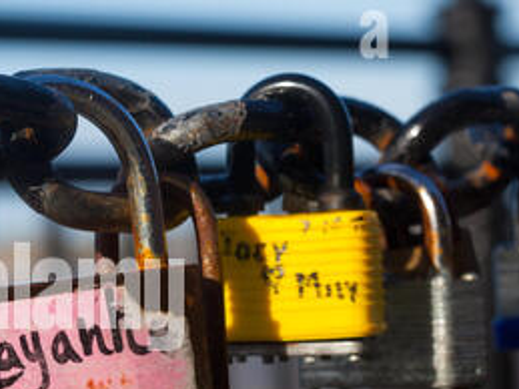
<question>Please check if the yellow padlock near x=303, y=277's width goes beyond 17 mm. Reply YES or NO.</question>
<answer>YES</answer>
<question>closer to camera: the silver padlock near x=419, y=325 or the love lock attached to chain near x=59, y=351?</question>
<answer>the love lock attached to chain</answer>
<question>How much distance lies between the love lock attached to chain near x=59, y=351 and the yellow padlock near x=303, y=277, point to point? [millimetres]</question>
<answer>67 mm</answer>
